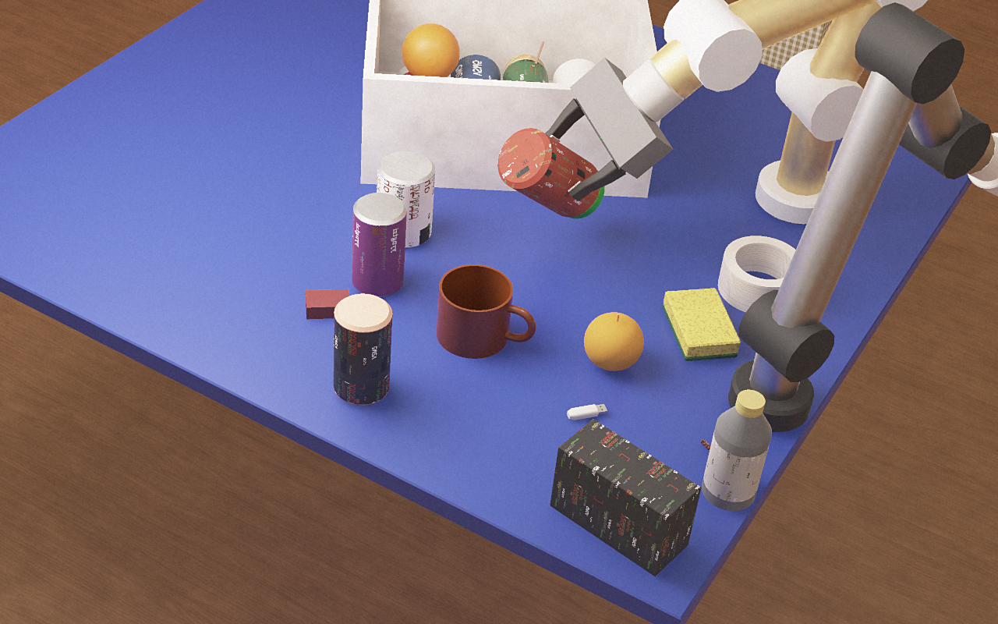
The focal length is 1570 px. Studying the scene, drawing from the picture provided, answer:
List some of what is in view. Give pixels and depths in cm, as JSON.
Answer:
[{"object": "sponge", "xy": [701, 324], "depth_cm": 196.1}, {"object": "bottle", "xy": [737, 454], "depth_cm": 170.6}]

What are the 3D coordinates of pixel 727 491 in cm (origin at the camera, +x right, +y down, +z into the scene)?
(25.3, 19.9, 174.5)

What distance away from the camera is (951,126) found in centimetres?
176.2

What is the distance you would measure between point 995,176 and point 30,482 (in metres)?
1.694

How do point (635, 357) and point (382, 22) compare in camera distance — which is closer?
point (635, 357)

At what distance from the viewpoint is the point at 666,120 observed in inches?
92.72

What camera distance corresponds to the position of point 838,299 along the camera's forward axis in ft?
6.771

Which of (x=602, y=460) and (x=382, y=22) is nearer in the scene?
(x=602, y=460)

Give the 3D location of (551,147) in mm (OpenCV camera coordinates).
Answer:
(65, -204, 1945)

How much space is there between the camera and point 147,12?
3.925m

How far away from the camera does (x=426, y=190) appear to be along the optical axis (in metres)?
2.023

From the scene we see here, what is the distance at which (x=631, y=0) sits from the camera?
7.618 ft

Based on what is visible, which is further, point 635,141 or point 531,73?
point 531,73

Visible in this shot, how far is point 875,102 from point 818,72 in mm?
439

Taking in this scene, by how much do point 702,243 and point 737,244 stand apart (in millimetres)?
83

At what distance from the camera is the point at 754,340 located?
71.52 inches

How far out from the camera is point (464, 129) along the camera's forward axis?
2.122 m

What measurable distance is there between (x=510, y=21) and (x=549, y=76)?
113 mm
